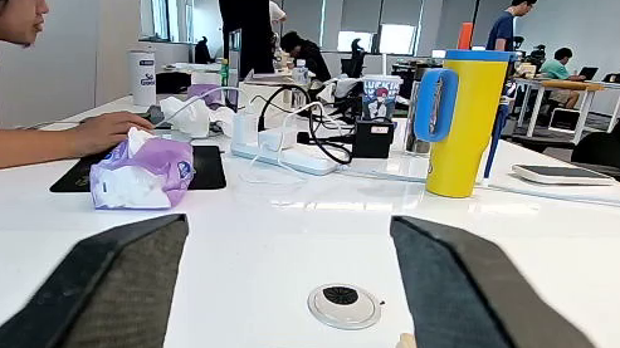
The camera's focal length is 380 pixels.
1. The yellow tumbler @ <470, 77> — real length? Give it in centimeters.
20.6 cm.
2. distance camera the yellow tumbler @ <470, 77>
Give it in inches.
20.4 in.
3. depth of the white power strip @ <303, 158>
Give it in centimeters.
66.6 cm.
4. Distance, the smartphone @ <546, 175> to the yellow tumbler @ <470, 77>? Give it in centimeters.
26.8 cm.
